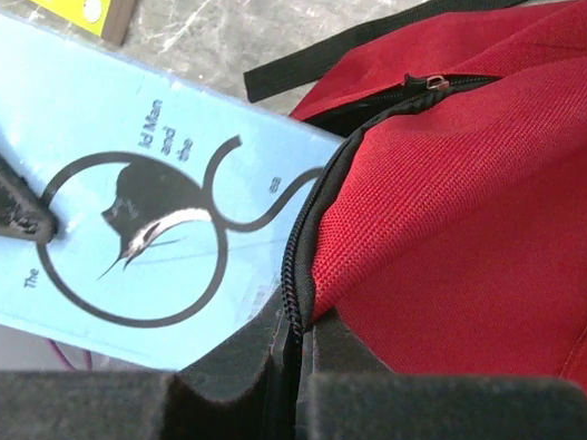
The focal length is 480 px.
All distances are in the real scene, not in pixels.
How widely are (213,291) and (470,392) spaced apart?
0.21 meters

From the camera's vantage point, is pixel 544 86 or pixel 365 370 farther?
pixel 544 86

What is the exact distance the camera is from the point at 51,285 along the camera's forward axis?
0.24 m

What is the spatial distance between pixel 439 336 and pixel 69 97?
191 millimetres

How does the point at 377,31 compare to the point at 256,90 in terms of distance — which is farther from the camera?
the point at 256,90

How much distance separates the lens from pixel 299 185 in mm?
219

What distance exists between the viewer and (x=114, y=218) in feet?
0.75

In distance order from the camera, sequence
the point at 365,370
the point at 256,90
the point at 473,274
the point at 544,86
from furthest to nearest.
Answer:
the point at 256,90, the point at 473,274, the point at 544,86, the point at 365,370

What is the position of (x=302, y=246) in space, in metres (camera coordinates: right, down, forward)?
(0.002, 0.007, 0.124)

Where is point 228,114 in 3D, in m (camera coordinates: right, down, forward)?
(-0.028, -0.046, 0.213)

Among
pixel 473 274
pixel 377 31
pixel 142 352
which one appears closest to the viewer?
pixel 473 274

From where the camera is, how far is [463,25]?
0.885ft

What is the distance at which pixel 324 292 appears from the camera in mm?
116

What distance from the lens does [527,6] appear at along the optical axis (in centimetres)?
29.5

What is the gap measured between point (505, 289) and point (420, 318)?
0.162 ft

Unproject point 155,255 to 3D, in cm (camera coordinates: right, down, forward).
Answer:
(-6.5, 1.7, 23.4)

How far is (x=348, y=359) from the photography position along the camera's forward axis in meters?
0.08

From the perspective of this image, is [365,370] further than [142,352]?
No

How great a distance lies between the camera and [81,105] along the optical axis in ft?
0.71

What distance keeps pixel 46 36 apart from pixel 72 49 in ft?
0.04

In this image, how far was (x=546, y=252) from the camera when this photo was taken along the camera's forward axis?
0.727ft

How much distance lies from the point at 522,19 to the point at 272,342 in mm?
250

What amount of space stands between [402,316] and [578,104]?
106 mm
